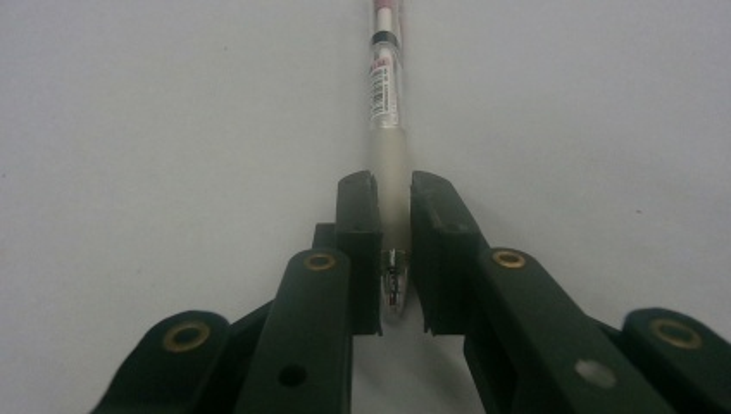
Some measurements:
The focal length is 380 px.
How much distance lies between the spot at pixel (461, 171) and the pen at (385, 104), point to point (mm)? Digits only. 32
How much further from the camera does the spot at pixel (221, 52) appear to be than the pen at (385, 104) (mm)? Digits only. 40
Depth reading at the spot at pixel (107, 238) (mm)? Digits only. 115
